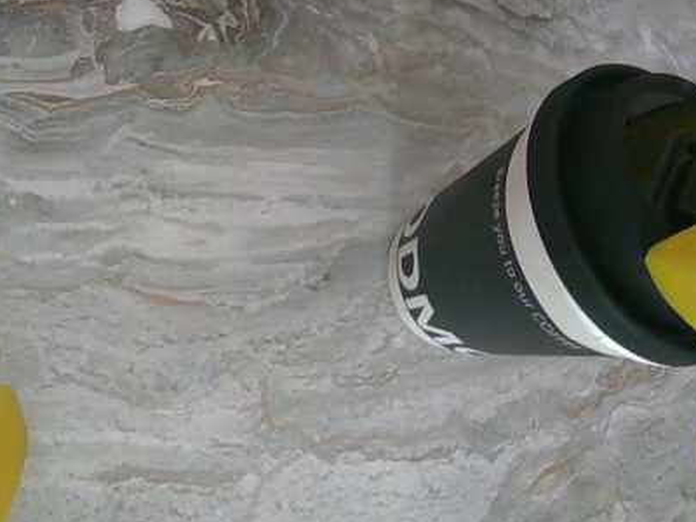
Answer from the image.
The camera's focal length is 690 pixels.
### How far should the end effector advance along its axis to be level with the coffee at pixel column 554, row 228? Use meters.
0.082 meters.

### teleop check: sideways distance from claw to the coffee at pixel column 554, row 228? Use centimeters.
4.9 centimeters right.

